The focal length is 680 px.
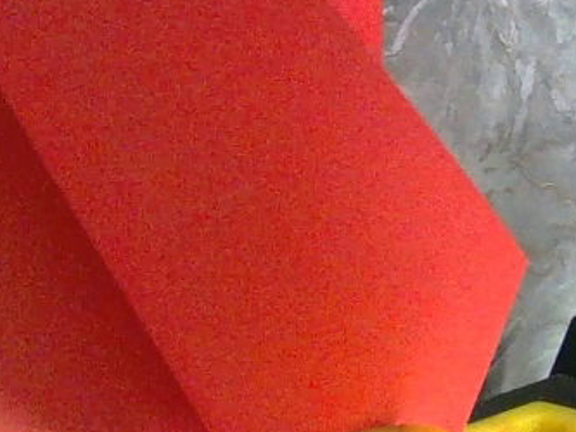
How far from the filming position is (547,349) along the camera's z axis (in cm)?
20.0

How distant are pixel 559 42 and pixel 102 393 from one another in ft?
0.406

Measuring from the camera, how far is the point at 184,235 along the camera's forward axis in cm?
7.6

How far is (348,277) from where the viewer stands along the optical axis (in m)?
0.081

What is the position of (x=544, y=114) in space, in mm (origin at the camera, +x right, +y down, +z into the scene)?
(61, -24, 156)

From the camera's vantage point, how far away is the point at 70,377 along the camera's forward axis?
85mm

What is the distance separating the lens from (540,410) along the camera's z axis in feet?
0.462

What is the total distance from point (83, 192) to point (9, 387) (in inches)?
0.97

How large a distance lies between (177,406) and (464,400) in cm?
4.0

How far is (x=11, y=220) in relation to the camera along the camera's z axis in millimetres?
75

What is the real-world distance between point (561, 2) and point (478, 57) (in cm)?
3.5

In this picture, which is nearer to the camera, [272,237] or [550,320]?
[272,237]

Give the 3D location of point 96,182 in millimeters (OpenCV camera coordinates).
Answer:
(-19, -4, 73)

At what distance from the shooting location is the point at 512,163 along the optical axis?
15.1 cm

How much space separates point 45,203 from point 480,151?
0.092m

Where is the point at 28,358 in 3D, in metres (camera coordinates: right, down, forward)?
(-0.029, 0.016, 0.081)

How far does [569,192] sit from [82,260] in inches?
5.57

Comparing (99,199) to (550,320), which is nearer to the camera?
(99,199)

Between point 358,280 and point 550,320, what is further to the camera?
point 550,320

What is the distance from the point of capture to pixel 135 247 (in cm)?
7.7

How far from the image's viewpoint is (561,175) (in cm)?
17.2
